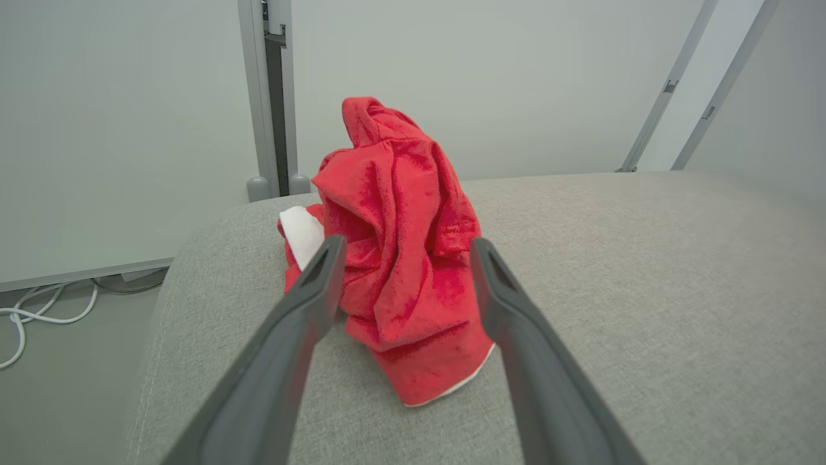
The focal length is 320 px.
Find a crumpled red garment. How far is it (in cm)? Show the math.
Pixel: (393, 193)
Opposite edges: (342, 309), (460, 186)
Apparent size = √((460 − 342)² + (309 − 186)²) = 170 px
Actual size ≈ 9.4 cm
Distance = focal length × actual size ÷ apparent size = 320 × 9.4 ÷ 170 = 17.7 cm
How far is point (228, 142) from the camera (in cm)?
54.9
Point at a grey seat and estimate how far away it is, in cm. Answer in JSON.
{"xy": [645, 290], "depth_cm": 25.6}
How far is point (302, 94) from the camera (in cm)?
55.4
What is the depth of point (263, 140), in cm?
57.6
